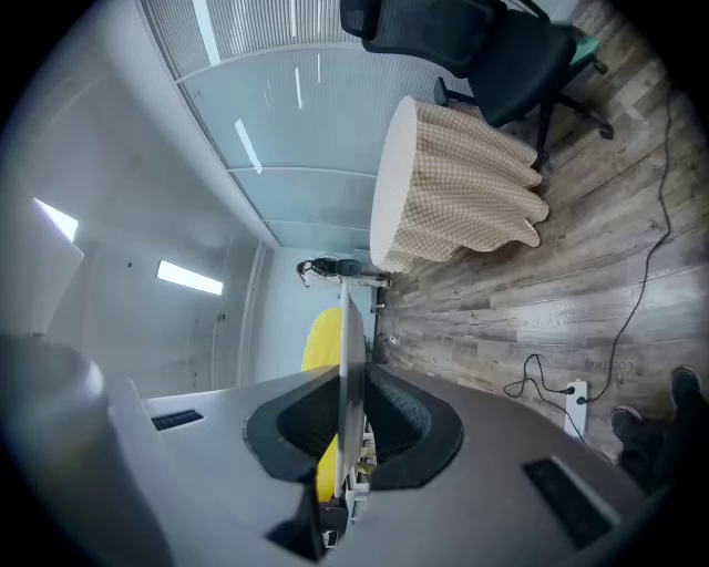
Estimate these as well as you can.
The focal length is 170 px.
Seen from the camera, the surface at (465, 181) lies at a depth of 0.48 m.
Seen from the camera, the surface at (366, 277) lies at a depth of 2.98 m.
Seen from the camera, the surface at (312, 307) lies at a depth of 3.49 m.
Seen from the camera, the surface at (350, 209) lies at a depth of 2.13 m.
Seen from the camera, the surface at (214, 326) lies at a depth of 2.23 m.
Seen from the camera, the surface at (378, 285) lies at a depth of 3.01 m.
